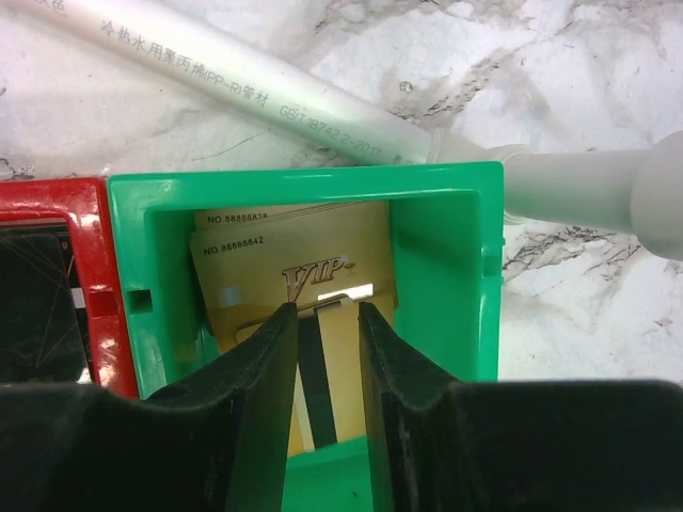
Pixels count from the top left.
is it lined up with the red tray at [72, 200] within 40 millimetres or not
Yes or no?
no
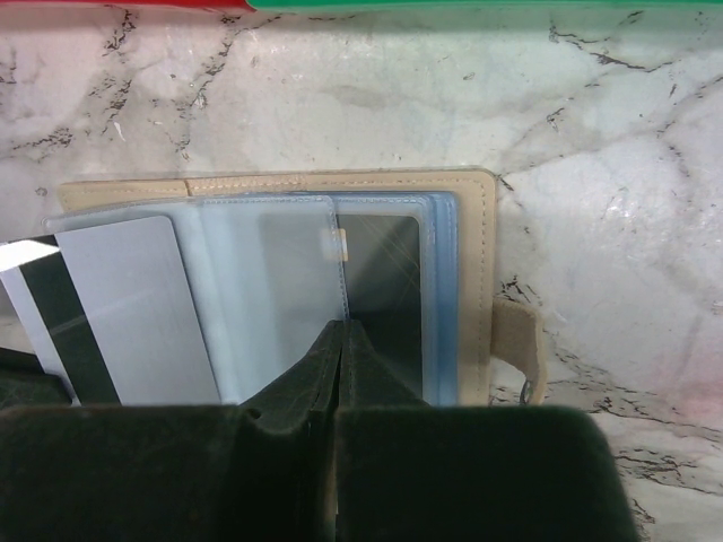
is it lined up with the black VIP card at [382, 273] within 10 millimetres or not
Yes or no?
no
